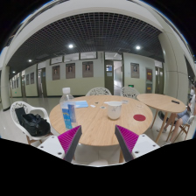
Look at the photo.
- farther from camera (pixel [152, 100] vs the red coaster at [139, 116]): Pixel [152, 100]
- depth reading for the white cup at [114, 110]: 0.43m
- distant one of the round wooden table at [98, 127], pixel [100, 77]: Pixel [100, 77]
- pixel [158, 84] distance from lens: 4.08m
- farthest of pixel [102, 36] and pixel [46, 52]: Pixel [46, 52]
